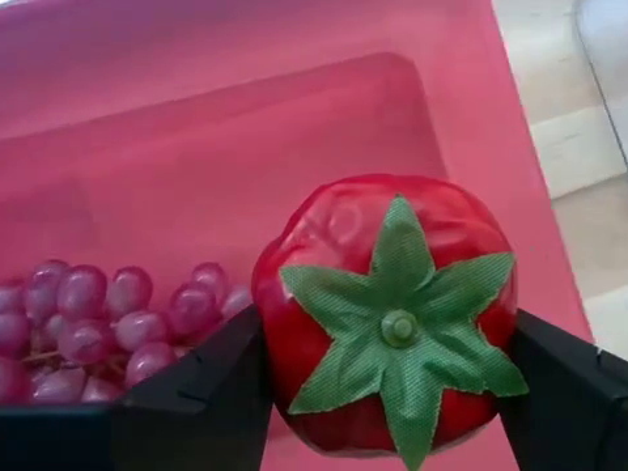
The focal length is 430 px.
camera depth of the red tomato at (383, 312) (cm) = 7.7
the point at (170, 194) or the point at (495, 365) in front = point at (495, 365)
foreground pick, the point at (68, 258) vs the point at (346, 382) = point at (346, 382)
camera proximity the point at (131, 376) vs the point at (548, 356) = point at (548, 356)
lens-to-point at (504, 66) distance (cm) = 20.3
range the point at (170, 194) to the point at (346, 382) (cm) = 15.7
